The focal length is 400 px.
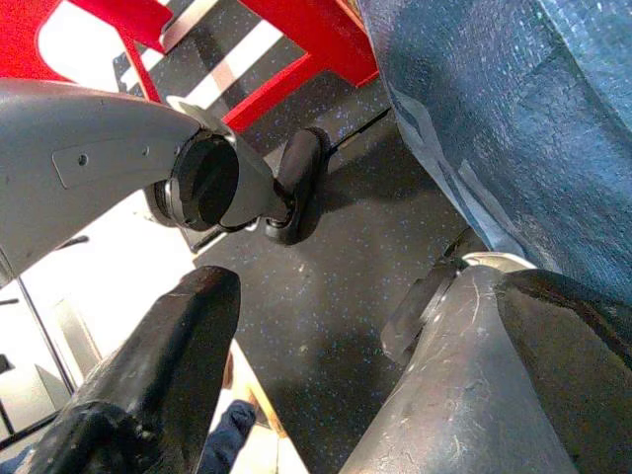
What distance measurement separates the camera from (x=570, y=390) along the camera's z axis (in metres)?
0.08

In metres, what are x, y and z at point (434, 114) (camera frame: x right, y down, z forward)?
(0.068, -0.069, 0.231)

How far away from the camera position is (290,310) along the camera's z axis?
2.331 feet

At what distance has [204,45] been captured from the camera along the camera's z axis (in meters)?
0.73

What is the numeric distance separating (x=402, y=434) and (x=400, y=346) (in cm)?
13.9

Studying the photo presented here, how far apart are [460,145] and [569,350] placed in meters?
0.15

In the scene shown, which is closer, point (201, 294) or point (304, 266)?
point (201, 294)

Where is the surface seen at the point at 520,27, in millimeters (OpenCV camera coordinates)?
(58, -58, 113)

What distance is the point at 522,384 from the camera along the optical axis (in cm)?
8.7

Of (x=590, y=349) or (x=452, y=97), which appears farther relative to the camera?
(x=452, y=97)

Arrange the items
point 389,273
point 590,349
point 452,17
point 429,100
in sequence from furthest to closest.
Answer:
point 389,273
point 429,100
point 452,17
point 590,349

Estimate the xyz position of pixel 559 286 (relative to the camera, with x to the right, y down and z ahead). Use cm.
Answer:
(5.9, 1.3, 9.7)

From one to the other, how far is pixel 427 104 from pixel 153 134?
0.550 feet

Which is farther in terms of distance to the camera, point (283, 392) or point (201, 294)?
point (283, 392)

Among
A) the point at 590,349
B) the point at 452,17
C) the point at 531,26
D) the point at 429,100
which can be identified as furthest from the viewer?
the point at 429,100

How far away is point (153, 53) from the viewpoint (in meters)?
0.78

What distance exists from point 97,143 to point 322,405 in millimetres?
628

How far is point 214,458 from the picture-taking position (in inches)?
30.79

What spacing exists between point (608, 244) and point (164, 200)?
25.8 centimetres

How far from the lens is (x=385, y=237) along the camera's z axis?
2.058 feet

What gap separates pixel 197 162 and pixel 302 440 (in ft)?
2.08

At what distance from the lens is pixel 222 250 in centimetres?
76.5

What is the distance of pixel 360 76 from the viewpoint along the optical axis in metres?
0.60
